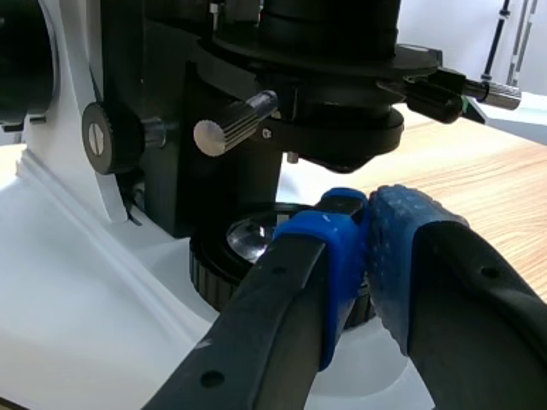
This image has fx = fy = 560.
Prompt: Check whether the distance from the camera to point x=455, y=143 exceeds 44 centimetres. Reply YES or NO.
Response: YES.

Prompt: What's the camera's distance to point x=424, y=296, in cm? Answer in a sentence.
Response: The distance between the lens and point x=424, y=296 is 10.3 centimetres.

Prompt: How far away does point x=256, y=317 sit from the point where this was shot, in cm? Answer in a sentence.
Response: The camera sees point x=256, y=317 at a depth of 8.2 centimetres.

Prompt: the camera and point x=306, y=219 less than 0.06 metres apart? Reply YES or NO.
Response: NO.

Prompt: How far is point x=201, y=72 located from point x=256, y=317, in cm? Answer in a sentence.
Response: Measured point to point, point x=201, y=72 and point x=256, y=317 are 9.3 centimetres apart.

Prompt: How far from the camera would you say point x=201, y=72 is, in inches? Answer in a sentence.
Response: The depth of point x=201, y=72 is 6.2 inches.

